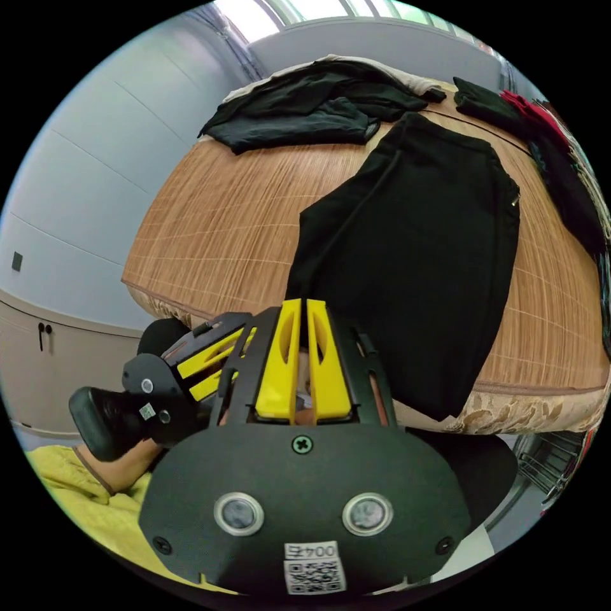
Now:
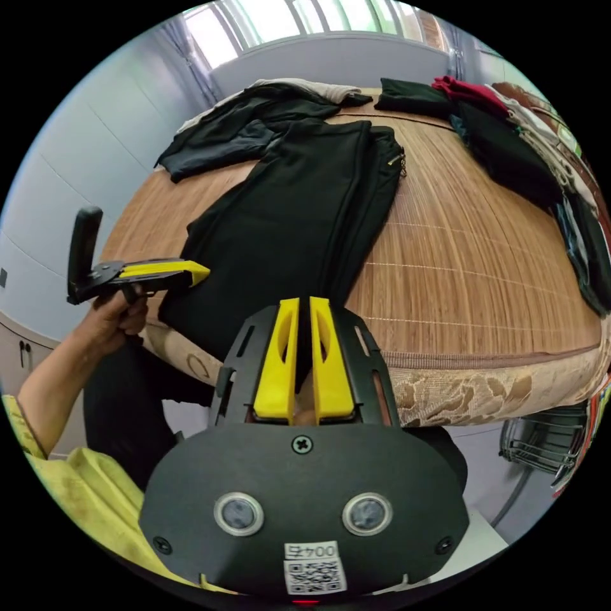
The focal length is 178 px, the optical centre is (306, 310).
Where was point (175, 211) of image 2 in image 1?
[252, 188]
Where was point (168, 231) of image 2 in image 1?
[248, 212]
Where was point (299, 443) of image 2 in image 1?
on the gripper
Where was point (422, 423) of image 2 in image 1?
[501, 432]
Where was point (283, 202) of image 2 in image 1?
[432, 218]
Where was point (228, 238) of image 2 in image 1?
[383, 250]
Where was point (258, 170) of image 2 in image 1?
[381, 162]
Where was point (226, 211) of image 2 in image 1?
[366, 210]
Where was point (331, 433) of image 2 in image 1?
on the gripper
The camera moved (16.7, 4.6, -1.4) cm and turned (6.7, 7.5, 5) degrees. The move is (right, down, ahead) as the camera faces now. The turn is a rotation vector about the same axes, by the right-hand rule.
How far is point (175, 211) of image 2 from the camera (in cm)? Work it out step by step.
In image 1: (252, 188)
Lens distortion: too large to triangulate
Depth by eye ~ 36.2 cm
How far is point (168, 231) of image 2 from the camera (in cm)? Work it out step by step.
In image 1: (248, 212)
Lens distortion: too large to triangulate
Depth by eye ~ 33.5 cm
